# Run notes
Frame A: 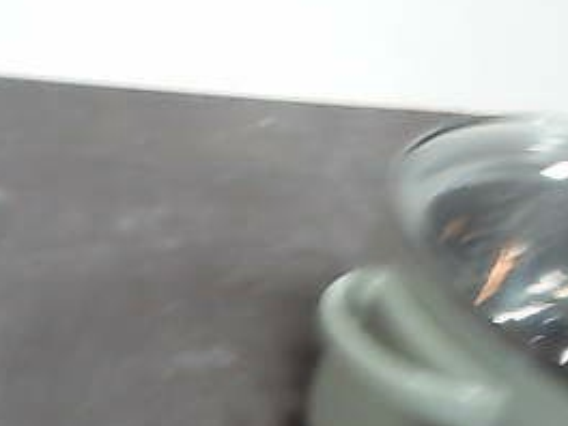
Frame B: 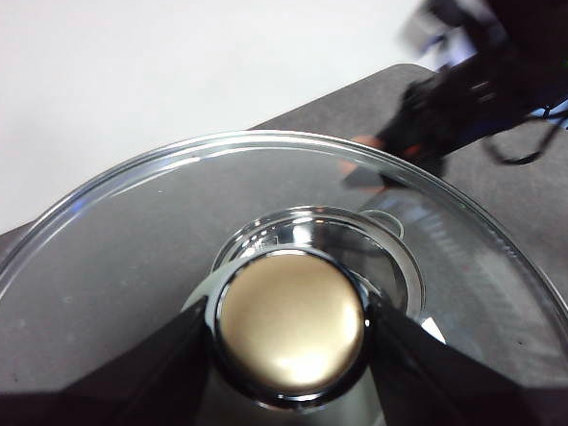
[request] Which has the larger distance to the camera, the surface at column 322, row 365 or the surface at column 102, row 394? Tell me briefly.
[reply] The more distant is the surface at column 322, row 365.
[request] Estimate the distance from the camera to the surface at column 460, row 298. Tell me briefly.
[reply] 0.441 m or so.
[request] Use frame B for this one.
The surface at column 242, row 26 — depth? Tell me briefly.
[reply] Around 0.821 m.
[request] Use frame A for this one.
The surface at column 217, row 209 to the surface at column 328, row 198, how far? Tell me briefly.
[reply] Estimated: 0.087 m.
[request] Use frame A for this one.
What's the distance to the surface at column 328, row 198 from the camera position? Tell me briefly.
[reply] The depth is 0.683 m.
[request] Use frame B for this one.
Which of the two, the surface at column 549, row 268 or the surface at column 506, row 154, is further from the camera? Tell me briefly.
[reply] The surface at column 506, row 154.
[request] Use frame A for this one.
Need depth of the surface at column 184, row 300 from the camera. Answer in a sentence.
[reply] The camera is 0.533 m from the surface at column 184, row 300.
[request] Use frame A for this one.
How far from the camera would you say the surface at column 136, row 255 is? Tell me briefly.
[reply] Close to 0.564 m.
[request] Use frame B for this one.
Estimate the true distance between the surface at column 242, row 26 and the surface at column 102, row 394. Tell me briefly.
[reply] Approximately 0.836 m.
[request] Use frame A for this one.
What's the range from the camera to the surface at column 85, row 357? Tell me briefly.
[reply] Close to 0.467 m.
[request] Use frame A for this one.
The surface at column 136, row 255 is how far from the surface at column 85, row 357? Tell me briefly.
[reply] Close to 0.109 m.
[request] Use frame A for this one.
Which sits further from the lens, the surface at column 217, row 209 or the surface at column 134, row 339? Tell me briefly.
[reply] the surface at column 217, row 209
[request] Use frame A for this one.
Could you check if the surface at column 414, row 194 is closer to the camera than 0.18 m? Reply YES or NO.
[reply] NO
